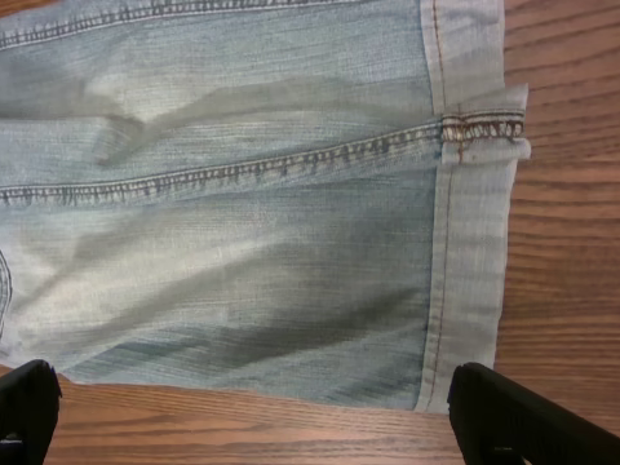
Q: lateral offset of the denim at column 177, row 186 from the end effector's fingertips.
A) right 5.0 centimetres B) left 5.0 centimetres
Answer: B
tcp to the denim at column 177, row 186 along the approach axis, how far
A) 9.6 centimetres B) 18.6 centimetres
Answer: B
